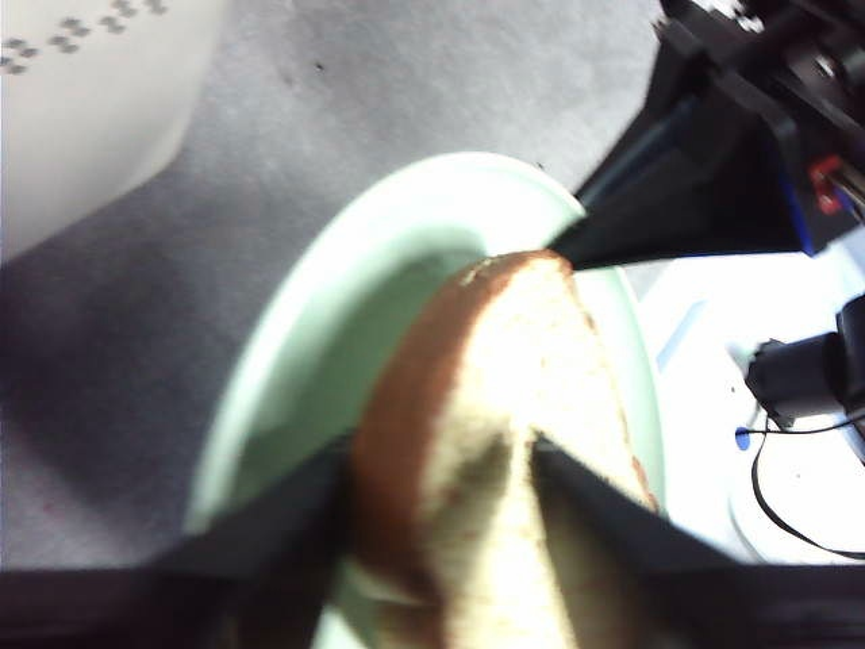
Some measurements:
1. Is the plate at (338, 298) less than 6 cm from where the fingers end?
yes
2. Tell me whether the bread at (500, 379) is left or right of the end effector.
right
